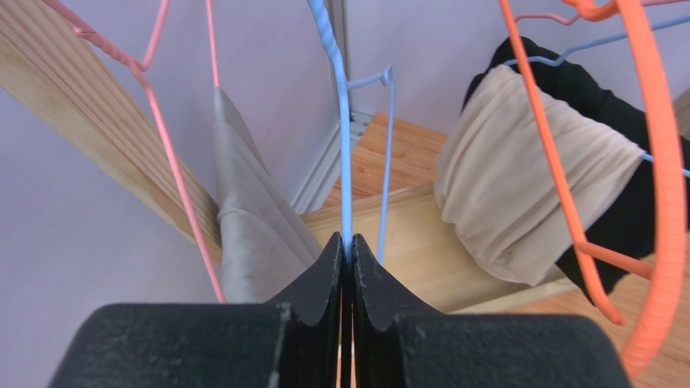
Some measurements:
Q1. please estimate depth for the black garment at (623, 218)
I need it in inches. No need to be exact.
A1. 13 inches

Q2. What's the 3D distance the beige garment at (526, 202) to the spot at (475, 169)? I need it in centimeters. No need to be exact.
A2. 7 centimeters

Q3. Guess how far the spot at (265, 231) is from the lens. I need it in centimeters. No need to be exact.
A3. 31 centimeters

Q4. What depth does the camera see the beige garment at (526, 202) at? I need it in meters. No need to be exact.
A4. 0.36 meters

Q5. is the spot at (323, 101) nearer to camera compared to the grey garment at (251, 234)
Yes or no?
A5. no

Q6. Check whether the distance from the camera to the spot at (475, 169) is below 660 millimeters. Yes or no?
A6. yes

